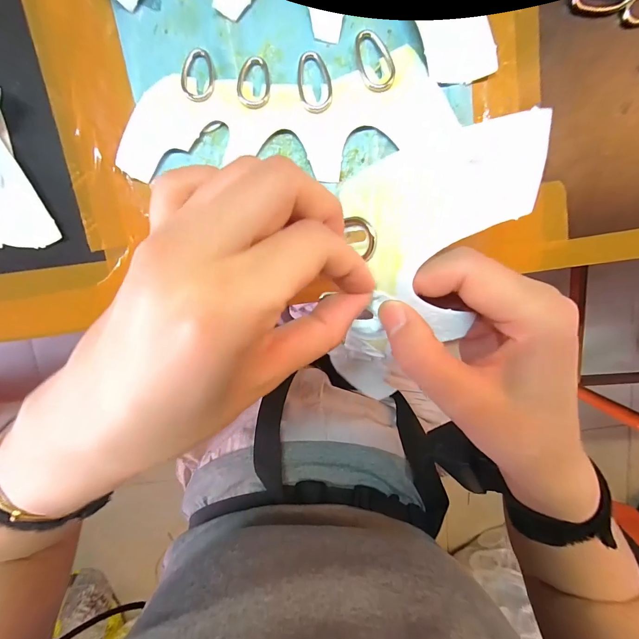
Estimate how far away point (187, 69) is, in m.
0.19
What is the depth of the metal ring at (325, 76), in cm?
19.5
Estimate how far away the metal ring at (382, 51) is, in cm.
19.4
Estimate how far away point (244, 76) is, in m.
0.19
